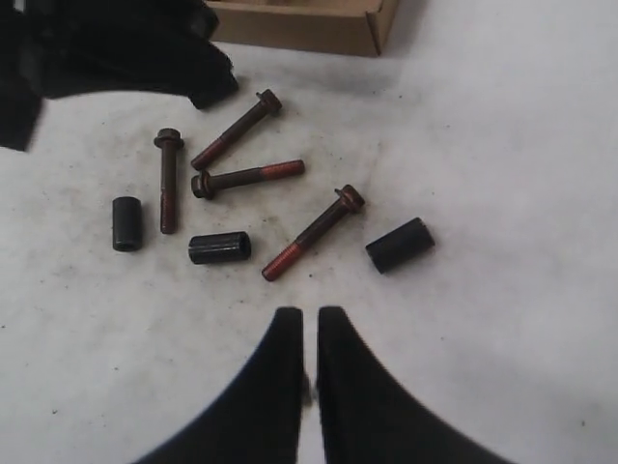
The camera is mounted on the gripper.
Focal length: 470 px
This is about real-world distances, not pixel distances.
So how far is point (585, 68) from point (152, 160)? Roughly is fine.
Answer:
29cm
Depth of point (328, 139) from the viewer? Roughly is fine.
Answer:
31cm
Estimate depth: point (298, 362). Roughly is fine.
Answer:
9cm
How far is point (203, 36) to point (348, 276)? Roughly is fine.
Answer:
15cm
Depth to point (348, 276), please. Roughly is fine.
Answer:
27cm
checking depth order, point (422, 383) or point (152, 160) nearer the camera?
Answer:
point (422, 383)
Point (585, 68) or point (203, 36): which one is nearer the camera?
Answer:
point (203, 36)
